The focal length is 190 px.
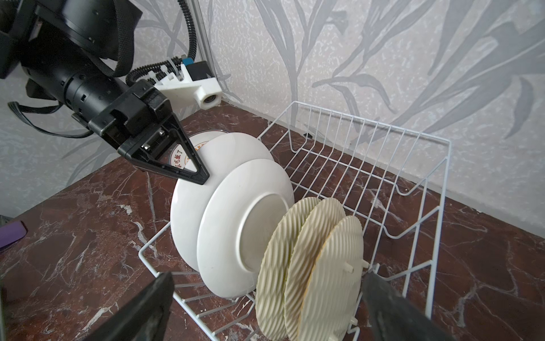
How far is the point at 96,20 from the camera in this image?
18.1cm

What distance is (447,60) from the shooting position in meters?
0.335

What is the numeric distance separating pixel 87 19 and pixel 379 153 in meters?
0.563

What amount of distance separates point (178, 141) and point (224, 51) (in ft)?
1.896

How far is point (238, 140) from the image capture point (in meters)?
0.274

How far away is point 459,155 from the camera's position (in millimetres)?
398

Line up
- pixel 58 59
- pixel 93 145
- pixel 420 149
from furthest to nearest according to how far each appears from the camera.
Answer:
pixel 93 145, pixel 420 149, pixel 58 59

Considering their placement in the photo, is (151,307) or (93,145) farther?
(93,145)

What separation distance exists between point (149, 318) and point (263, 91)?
667mm

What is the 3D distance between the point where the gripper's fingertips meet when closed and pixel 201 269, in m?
0.168

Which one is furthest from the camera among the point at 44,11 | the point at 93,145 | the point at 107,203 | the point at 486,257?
the point at 93,145

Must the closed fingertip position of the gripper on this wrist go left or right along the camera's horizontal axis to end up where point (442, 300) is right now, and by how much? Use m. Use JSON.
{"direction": "right", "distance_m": 0.276}

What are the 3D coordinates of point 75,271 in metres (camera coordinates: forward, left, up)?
(0.381, 0.380, -0.185)

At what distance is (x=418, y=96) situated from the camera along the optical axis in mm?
390

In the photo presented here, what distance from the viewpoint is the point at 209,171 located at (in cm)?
24.3

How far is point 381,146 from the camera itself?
0.492 metres

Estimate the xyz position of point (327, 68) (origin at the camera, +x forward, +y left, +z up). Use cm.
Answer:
(47.9, -15.3, 24.1)

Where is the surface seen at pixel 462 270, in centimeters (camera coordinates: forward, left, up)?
(32.3, -33.2, -15.5)

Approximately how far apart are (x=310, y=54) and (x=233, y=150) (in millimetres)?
371

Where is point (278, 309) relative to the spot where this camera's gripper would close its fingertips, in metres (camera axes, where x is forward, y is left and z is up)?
(0.092, -0.011, -0.075)

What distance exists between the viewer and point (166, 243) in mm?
402

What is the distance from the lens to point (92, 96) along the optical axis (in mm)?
191

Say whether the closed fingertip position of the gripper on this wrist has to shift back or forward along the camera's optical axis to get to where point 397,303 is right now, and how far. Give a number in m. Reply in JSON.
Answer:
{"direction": "back", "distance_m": 0.024}

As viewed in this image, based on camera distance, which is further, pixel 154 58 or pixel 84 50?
pixel 154 58

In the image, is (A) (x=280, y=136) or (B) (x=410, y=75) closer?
(B) (x=410, y=75)

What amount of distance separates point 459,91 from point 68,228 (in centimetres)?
86.2

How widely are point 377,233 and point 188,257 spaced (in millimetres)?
344
